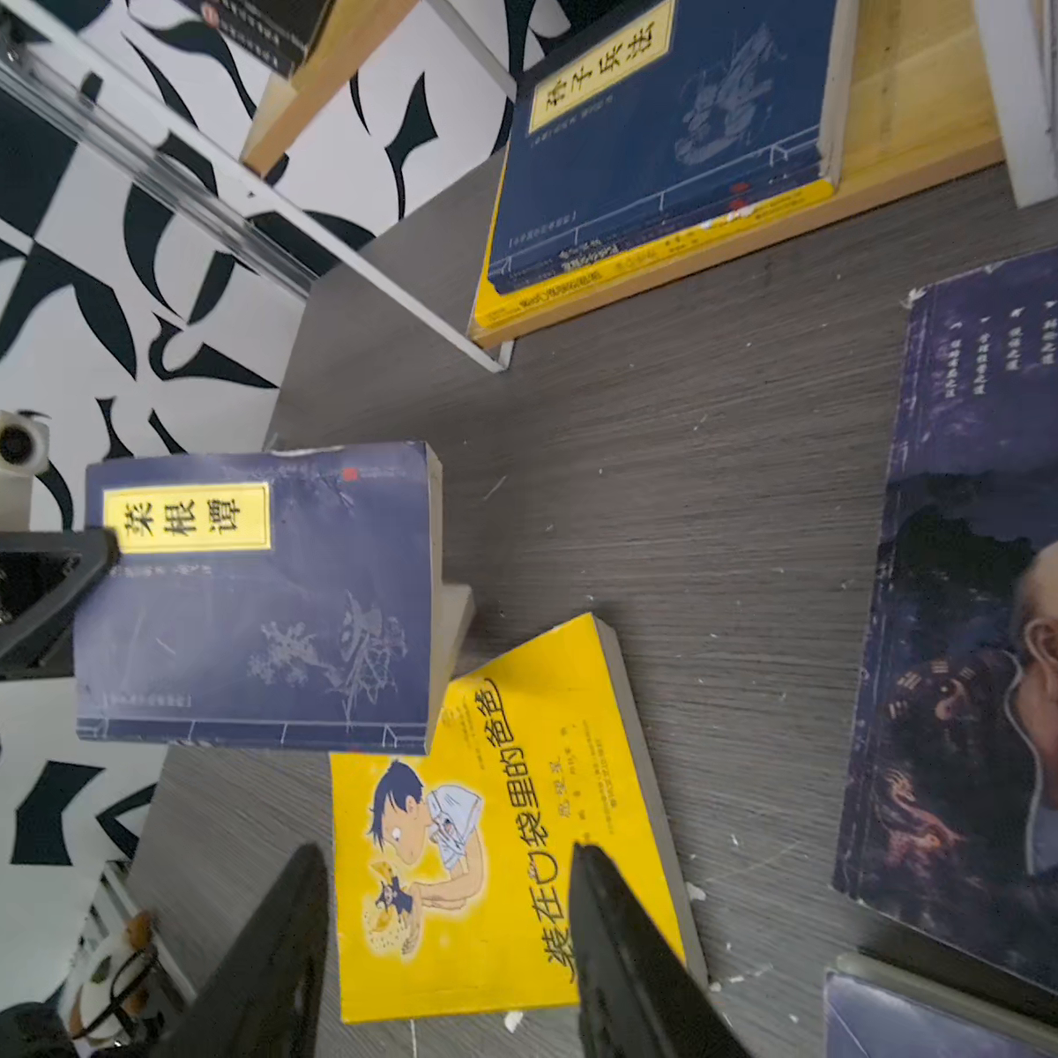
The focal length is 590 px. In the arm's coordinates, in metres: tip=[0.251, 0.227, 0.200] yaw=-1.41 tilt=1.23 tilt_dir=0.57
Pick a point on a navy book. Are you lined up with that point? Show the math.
Navy book: pixel (682, 112)
Spot straight below the gripper: (848, 906)
Offset right in the picture ≈ 0.058 m, after correcting for the viewing angle (in raw pixels, the point is left of the landing spot)
Offset up in the picture ≈ 0.300 m
Picture right, in the arm's axes = (cos(yaw), sin(yaw)) = (cos(-1.41), sin(-1.41)) = (0.160, -0.987)
Picture up, in the arm's axes = (-sin(yaw), cos(yaw)) = (0.987, 0.160)
Move = offset right · picture right + offset up · picture up = 0.058 · (0.160, -0.987) + 0.300 · (0.987, 0.160) = (0.305, -0.009) m
Goal = tip + move = (0.251, 0.227) + (0.305, -0.009) = (0.556, 0.218) m
Distance to move = √(0.305² + (-0.009)²) = 0.305 m
Lined up (within 0.02 m)? 0.305 ≥ 0.02, so no
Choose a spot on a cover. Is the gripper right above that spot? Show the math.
Cover: pixel (253, 629)
Spot straight below the gripper: (848, 906)
Offset right in the picture ≈ -0.183 m
Offset up in the picture ≈ 0.114 m
Picture right, in the arm's axes = (cos(yaw), sin(yaw)) = (cos(-1.41), sin(-1.41)) = (0.160, -0.987)
Picture up, in the arm's axes = (-sin(yaw), cos(yaw)) = (0.987, 0.160)
Move = offset right · picture right + offset up · picture up = -0.183 · (0.160, -0.987) + 0.114 · (0.987, 0.160) = (0.083, 0.199) m
Goal = tip + move = (0.251, 0.227) + (0.083, 0.199) = (0.334, 0.426) m
Distance to move = √(0.083² + 0.199²) = 0.216 m
Lined up (within 0.02 m)? 0.216 ≥ 0.02, so no
